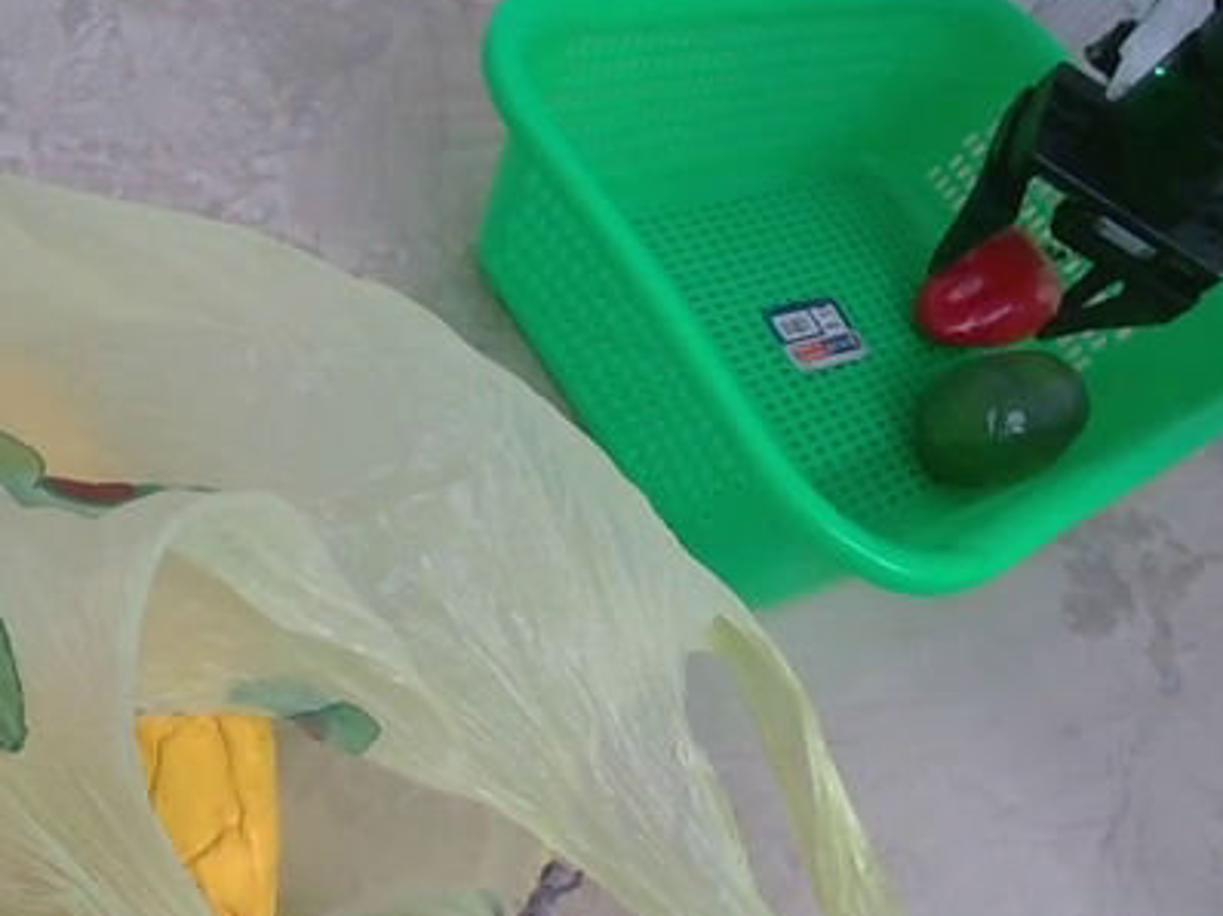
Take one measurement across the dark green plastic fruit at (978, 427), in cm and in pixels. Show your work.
Physical size ≈ 7.4 cm
Edge pixels: (917, 454), (1084, 382)
Size in the image = √((1084 - 917)² + (454 - 382)²) = 182 px
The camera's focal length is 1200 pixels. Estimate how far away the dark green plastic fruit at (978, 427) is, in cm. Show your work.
Depth = focal length · physical size / size in the image = 1200 · 7.4 / 182 = 48.8 cm
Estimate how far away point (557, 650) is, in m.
0.290
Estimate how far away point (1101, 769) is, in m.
0.506
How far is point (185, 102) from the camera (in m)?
0.465
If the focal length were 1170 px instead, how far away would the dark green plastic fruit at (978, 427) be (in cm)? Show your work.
Depth = focal length · physical size / size in the image = 1170 · 7.4 / 182 = 47.6 cm
